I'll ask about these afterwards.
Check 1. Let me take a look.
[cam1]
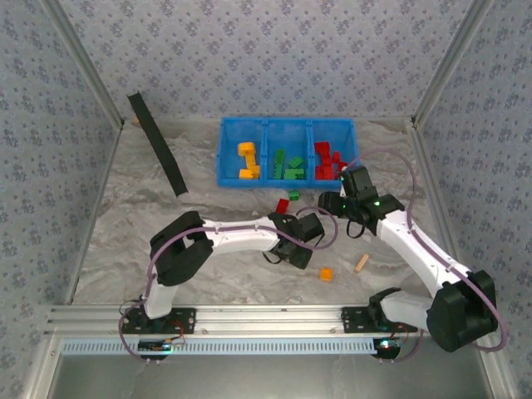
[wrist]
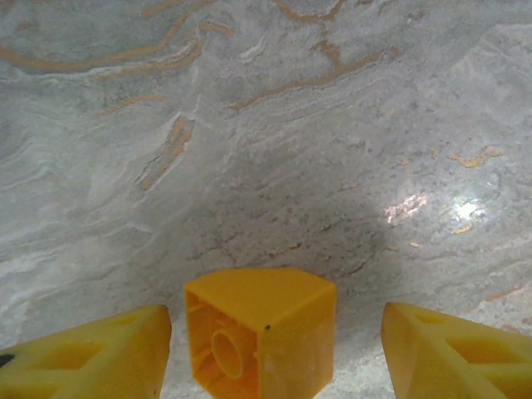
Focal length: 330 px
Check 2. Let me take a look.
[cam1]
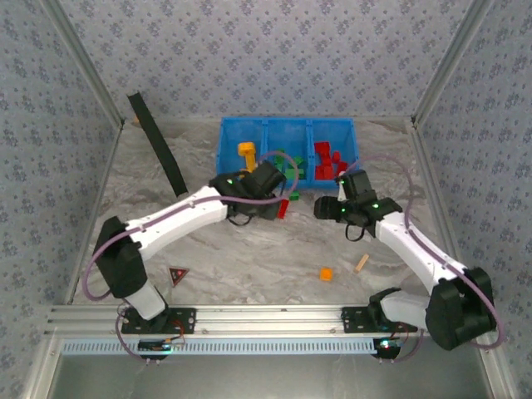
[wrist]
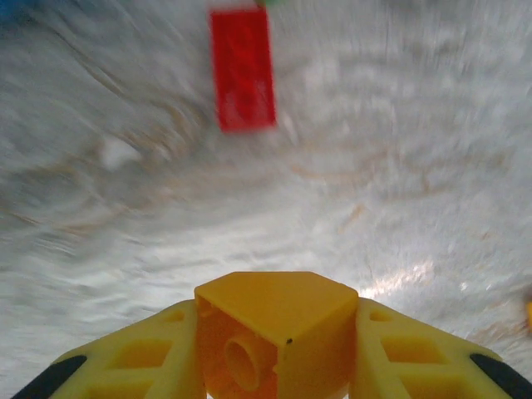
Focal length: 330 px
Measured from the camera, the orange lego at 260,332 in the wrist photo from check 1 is 0.070 m away.
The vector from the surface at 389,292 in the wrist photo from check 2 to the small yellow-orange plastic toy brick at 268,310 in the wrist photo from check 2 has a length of 0.158 m.
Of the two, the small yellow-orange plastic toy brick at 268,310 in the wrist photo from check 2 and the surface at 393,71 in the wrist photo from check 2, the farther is the surface at 393,71 in the wrist photo from check 2.
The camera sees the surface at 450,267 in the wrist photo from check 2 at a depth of 0.211 m.
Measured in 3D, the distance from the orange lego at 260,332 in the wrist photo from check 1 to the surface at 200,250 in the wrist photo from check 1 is 0.036 m.
